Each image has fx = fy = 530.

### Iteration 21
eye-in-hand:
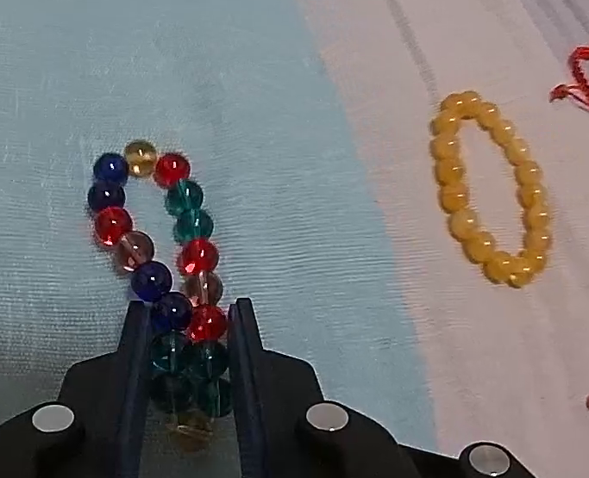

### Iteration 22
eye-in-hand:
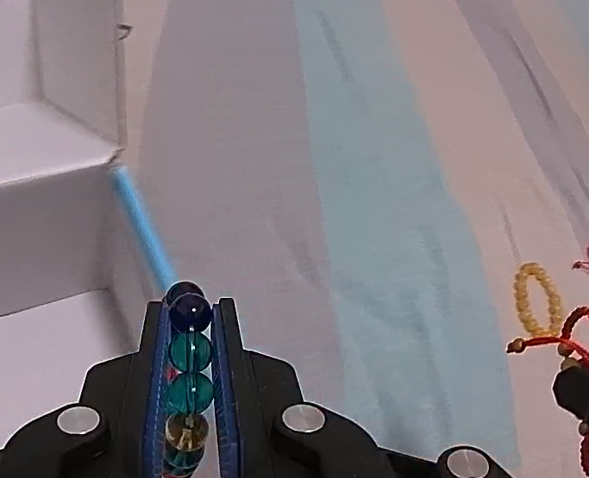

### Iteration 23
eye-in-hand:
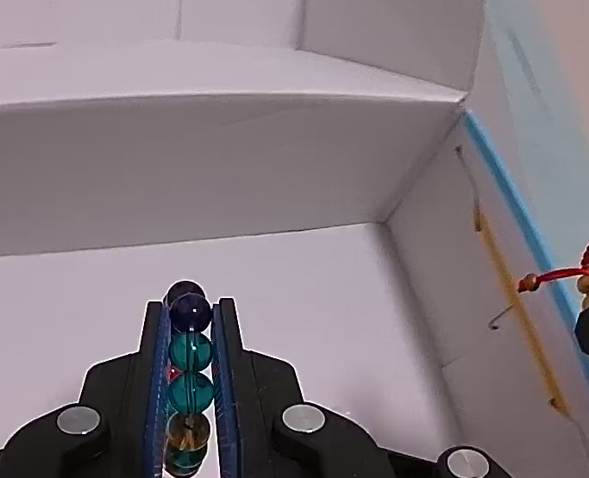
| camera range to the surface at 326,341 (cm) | 31.9 |
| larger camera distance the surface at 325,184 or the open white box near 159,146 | surface at 325,184 |
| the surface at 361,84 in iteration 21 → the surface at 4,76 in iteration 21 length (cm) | 12.5 |
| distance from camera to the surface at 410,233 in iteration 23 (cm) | 35.5 |
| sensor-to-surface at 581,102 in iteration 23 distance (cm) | 61.6 |
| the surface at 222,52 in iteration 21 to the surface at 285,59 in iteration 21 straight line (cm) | 2.3 |
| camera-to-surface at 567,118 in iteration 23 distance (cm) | 57.6 |
